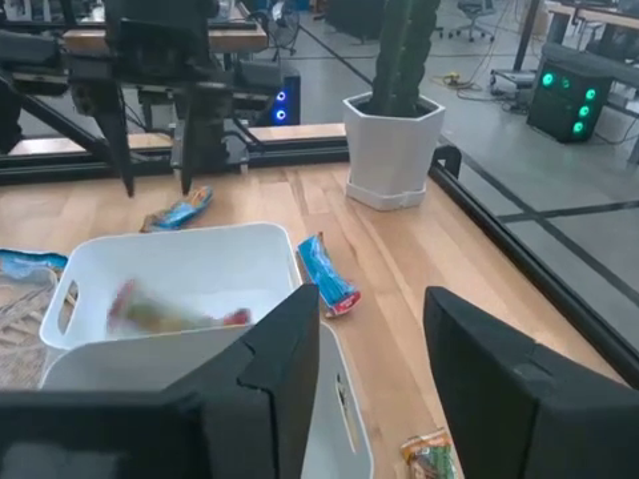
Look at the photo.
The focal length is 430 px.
Suppose the picture is rotated 270 degrees counterclockwise. Is the white tray seen at (177, 272) then in the top or bottom half? -> top
A person stands in front of the camera, facing it. Which of their hands, left or right, is farther from the blurred red-and-green bar seen at (177, 313)? -> left
